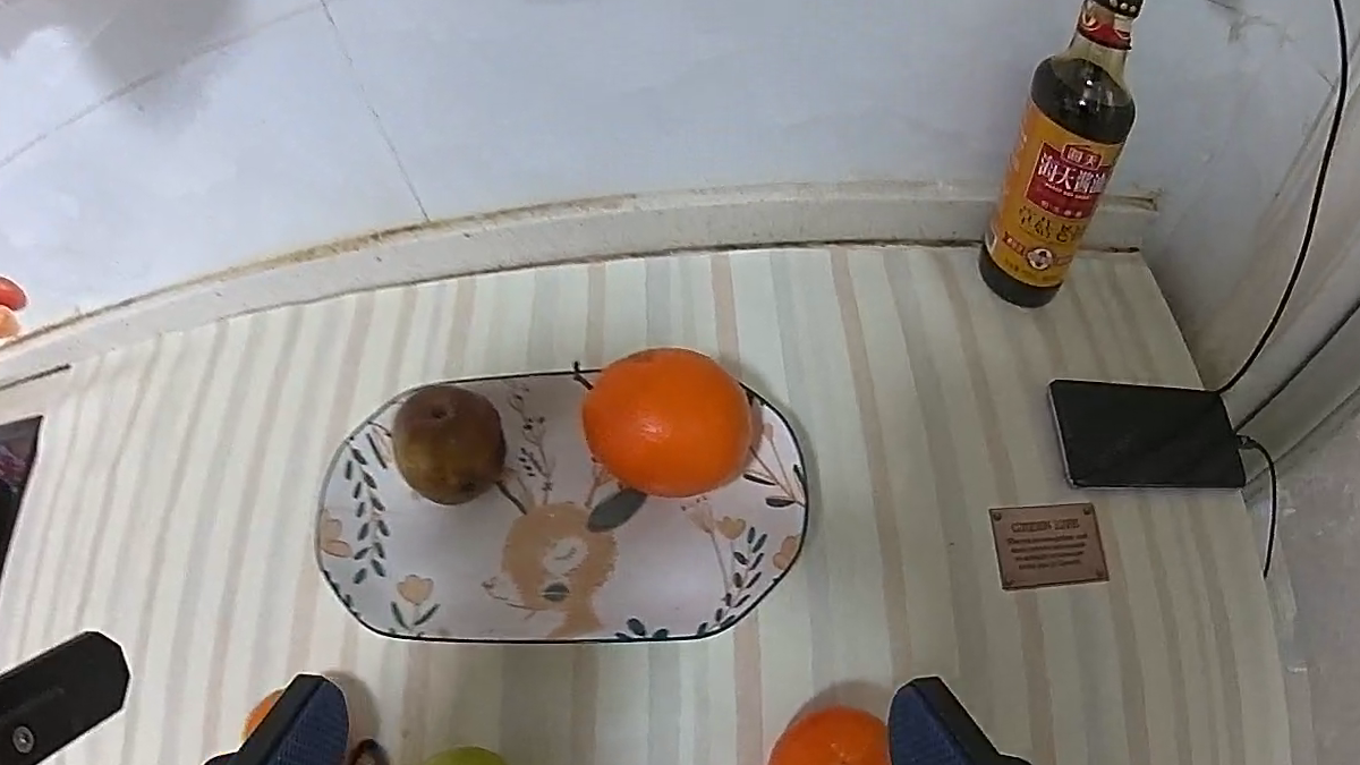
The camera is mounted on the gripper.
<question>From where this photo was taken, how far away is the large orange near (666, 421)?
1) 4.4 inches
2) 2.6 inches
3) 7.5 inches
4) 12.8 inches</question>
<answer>4)</answer>
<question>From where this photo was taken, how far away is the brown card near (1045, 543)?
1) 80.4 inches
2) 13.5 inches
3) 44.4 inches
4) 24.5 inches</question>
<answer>2)</answer>
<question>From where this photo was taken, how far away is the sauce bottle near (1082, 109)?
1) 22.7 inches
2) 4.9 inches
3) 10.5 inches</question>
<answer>3)</answer>
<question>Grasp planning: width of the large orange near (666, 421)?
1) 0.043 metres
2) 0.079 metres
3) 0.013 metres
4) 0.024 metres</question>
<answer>2)</answer>
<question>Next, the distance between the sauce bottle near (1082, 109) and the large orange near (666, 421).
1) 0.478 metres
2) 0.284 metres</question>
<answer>2)</answer>
